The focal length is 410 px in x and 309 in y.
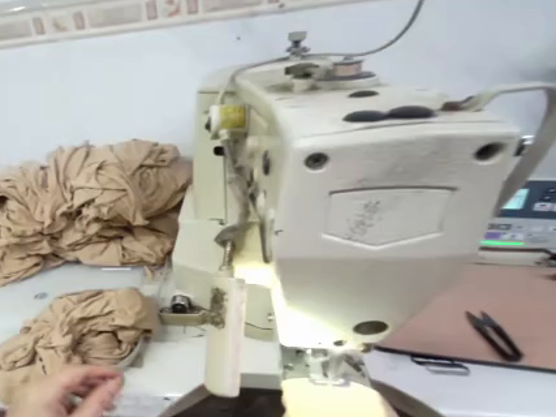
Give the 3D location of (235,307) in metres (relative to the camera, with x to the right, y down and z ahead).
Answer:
(-0.023, 0.074, 0.232)

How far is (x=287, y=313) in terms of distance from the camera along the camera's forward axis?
247 millimetres

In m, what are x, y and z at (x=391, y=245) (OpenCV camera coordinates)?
(0.048, 0.024, 0.212)

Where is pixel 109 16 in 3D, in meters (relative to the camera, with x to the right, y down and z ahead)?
(-0.289, -0.436, 0.726)

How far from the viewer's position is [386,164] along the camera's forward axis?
0.623 ft

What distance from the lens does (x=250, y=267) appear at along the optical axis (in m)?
0.254

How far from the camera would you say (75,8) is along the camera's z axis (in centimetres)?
70.7

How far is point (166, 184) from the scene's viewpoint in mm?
706

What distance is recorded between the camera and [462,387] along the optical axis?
1.598 ft

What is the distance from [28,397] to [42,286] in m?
0.390

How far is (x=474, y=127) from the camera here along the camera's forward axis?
0.192 m

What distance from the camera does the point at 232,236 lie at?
0.253 metres

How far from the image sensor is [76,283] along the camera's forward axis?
62.0 centimetres

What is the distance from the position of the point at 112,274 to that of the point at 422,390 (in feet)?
1.534
